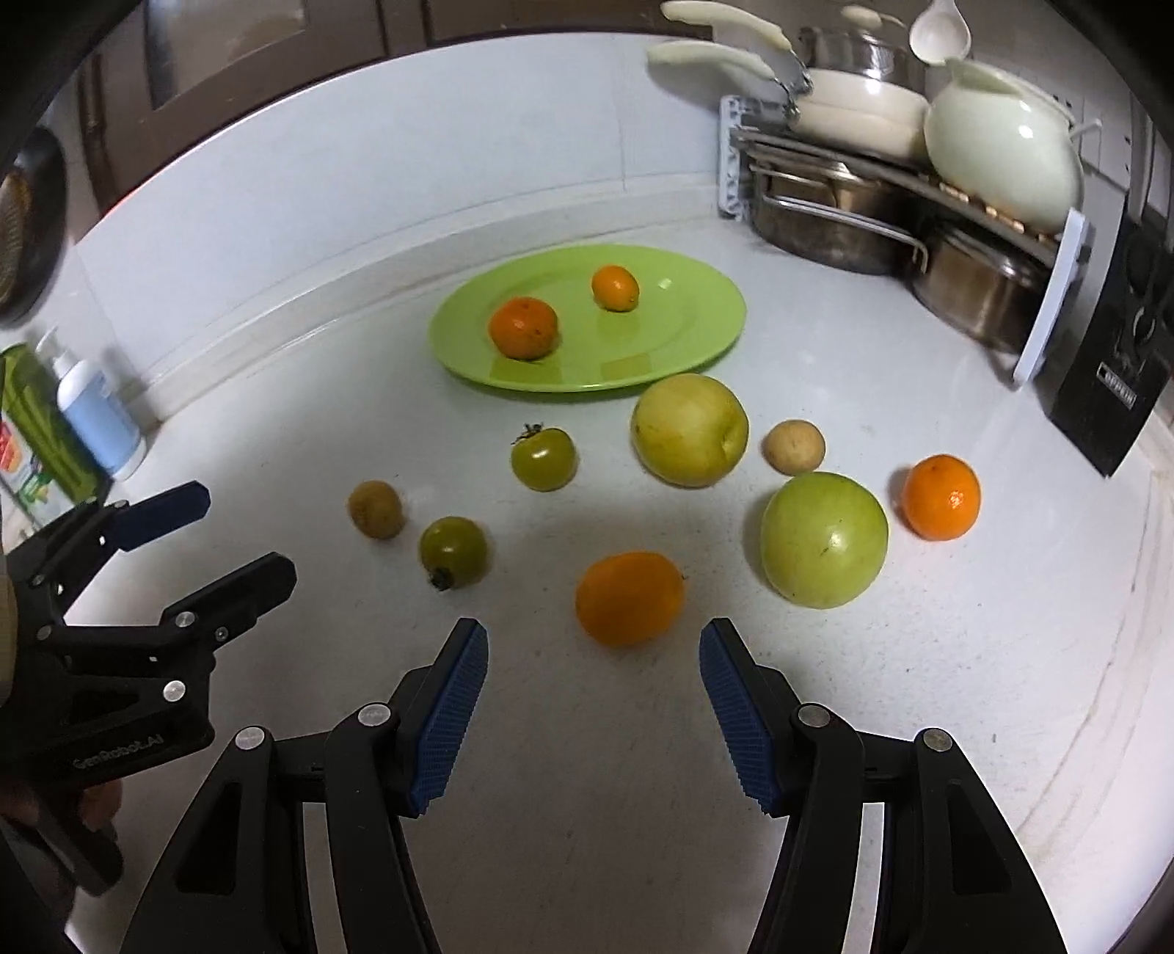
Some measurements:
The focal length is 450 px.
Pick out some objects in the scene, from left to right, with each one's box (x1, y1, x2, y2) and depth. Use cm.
1. small brown fruit: [347, 481, 406, 539]; 18.8 cm
2. green tomato: [418, 516, 488, 591]; 16.8 cm
3. green plate: [429, 244, 746, 393]; 29.3 cm
4. orange fruit: [488, 297, 558, 360]; 25.0 cm
5. green tomato: [511, 425, 578, 492]; 19.7 cm
6. orange fruit: [575, 552, 685, 647]; 14.5 cm
7. orange fruit: [591, 265, 640, 313]; 29.0 cm
8. green apple: [631, 374, 749, 487]; 17.7 cm
9. stainless steel pot: [748, 150, 927, 275]; 30.6 cm
10. green apple: [761, 472, 889, 609]; 13.5 cm
11. small brown fruit: [763, 420, 825, 476]; 19.2 cm
12. orange fruit: [901, 455, 981, 541]; 15.5 cm

